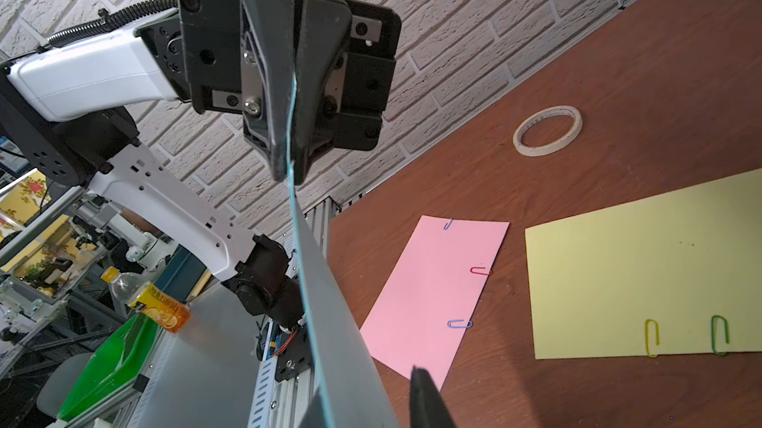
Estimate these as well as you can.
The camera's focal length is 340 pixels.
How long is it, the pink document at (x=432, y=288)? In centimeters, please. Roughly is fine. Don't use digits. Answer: Twenty centimetres.
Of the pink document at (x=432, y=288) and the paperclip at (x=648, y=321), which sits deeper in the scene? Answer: The pink document.
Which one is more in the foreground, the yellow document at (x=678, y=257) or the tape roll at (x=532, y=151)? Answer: The yellow document.
